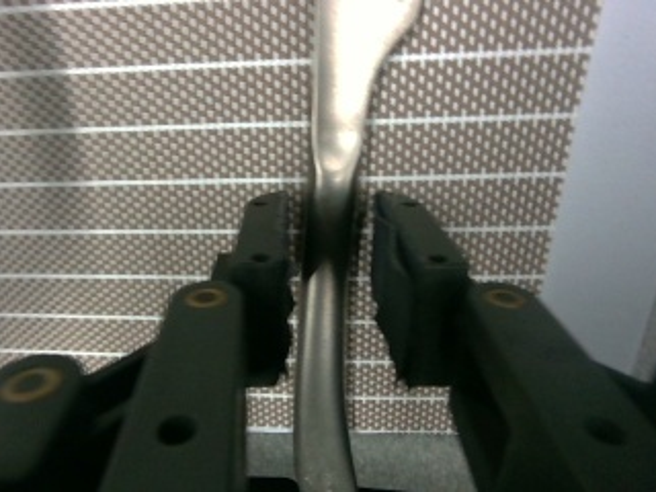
What distance separates pixel (357, 353) from the metal utensil at (333, 206)? I need it in meters. Tell me briefly. It's about 0.050 m.
Determine whether the metal utensil at (333, 206) is positioned at a distance of less than 0.04 m from the camera. Reply YES or NO. NO
Find out if pixel (572, 265) is farther than 0.054 m from the camera
Reply YES or NO. YES
How far away from the viewer does pixel (357, 353) sit? I need it in meters. Tell me briefly. Depth: 0.126 m.
What's the distance from my viewpoint to pixel (579, 314)? I need it in meters. Tell me briefly. Pixel (579, 314) sits about 0.121 m away.
Range to pixel (591, 339)? I need it in meters. Tell me briefly. About 0.124 m from the camera.
Can you tell if pixel (642, 85) is more than 0.043 m away from the camera? Reply YES or NO. YES
Looking at this photo, what's the depth of pixel (306, 185)? I need it in meters. Tell me briefly. Somewhere near 0.099 m.
